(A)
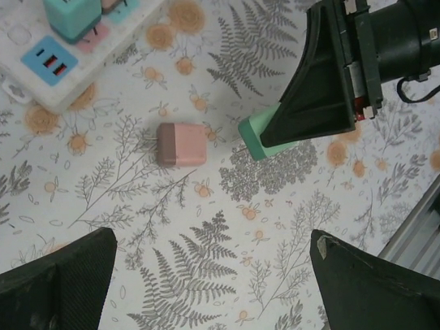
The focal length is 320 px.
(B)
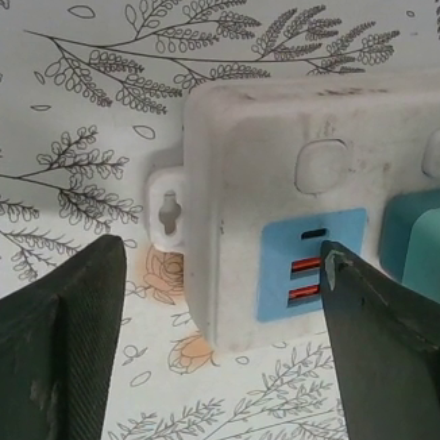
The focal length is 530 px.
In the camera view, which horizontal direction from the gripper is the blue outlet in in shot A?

left

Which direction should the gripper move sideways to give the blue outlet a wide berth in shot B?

left

